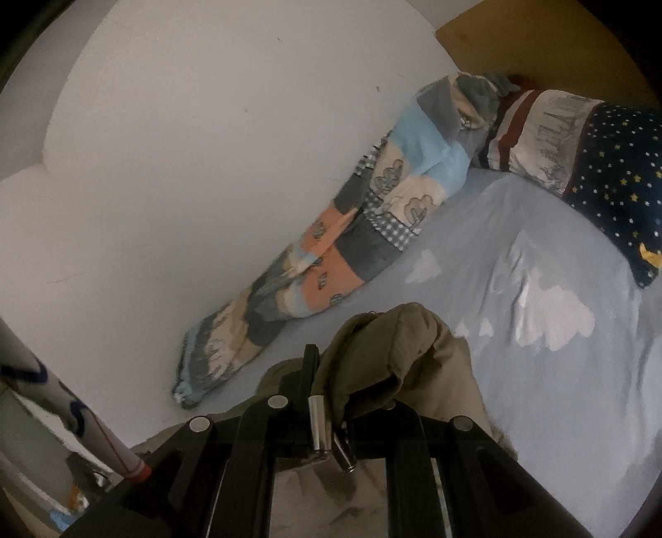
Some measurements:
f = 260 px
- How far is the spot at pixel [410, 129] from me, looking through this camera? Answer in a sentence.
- The distance between the lens and the spot at pixel [410, 129] is 527 millimetres.
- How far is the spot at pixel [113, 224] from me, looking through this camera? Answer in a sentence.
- The distance between the lens and the spot at pixel [113, 224] is 1038 millimetres.
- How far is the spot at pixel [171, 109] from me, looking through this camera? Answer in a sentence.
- The distance between the lens and the spot at pixel [171, 109] is 763 millimetres.
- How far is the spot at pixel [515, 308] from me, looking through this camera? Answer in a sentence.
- The distance between the lens and the spot at pixel [515, 308] is 295 millimetres.
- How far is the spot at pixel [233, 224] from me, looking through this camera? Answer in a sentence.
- The distance between the lens and the spot at pixel [233, 224] is 1100 millimetres.
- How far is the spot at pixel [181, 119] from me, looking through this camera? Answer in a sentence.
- The distance between the lens and the spot at pixel [181, 119] is 800 millimetres.
